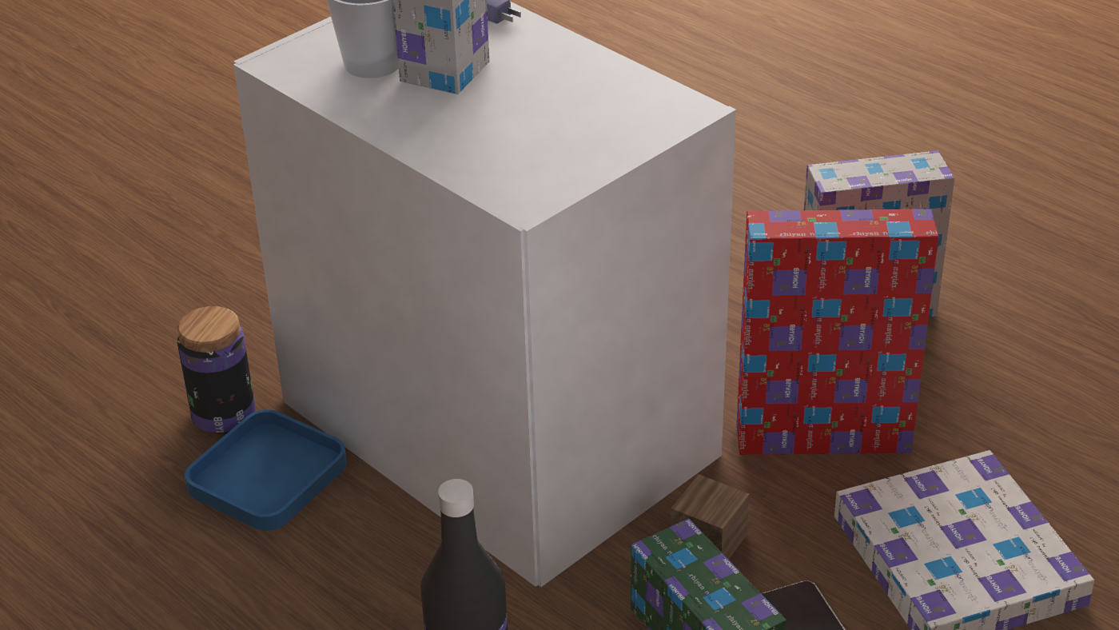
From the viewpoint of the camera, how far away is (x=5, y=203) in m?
2.51

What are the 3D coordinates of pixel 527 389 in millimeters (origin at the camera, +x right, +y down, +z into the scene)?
(-31, 71, 1770)

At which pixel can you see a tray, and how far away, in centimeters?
(265, 469), 207.9 centimeters

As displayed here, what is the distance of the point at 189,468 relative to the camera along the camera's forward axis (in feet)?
6.75

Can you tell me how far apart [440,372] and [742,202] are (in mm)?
727

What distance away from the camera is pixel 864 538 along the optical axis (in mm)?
1937

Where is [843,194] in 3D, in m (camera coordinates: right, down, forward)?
(0.324, -0.137, 2.137)

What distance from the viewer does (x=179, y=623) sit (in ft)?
6.25

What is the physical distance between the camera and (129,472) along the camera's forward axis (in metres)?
2.08

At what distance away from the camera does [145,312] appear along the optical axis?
7.593ft

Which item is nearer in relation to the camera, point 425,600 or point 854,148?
point 425,600

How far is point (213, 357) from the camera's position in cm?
205.9

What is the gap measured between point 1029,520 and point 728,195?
46.5 cm

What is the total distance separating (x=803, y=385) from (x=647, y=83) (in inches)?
15.41

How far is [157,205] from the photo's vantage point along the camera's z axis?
249.7 cm

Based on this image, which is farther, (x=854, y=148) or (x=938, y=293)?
(x=854, y=148)

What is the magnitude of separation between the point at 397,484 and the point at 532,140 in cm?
47.6

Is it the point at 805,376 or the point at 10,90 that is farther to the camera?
the point at 10,90

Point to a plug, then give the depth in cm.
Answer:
(500, 10), 194.5 cm
